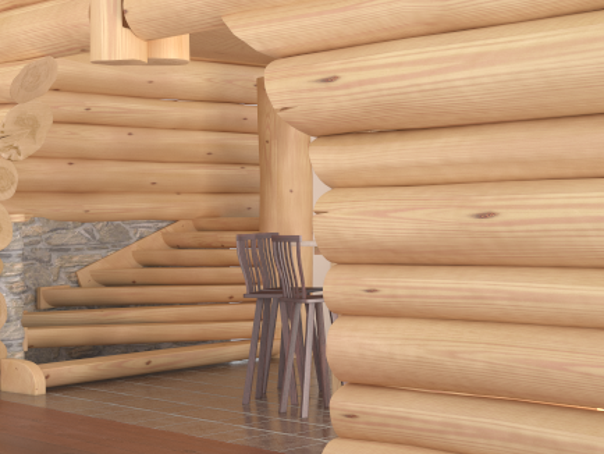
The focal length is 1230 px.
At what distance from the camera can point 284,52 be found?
7785 millimetres

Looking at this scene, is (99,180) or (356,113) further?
(99,180)

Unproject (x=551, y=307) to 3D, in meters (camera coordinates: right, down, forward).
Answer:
(1.25, 0.40, 6.11)

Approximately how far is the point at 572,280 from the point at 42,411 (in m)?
5.02

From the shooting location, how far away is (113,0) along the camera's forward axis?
29.4ft

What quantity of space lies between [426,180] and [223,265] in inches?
253

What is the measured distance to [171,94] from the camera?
13.5 meters

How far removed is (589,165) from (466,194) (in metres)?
0.75

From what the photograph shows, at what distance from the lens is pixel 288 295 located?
9.20 metres

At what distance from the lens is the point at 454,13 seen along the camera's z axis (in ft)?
21.8

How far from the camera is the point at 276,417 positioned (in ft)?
29.8

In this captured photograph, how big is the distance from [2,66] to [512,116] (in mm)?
5386

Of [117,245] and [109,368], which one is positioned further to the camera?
[117,245]

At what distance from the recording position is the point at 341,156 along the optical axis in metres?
7.35

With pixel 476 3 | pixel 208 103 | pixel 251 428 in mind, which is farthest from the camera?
pixel 208 103

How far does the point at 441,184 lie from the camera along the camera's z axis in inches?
271

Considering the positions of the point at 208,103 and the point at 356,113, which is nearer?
the point at 356,113

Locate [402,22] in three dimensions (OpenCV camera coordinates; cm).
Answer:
(57, -116, 694)

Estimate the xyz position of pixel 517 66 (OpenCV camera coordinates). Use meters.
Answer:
(1.09, -0.81, 6.16)

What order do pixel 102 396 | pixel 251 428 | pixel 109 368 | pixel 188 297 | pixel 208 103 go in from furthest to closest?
pixel 208 103, pixel 188 297, pixel 109 368, pixel 102 396, pixel 251 428

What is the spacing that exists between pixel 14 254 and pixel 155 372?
5.88ft

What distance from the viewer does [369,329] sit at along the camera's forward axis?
23.3 ft

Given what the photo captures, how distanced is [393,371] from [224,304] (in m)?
5.97
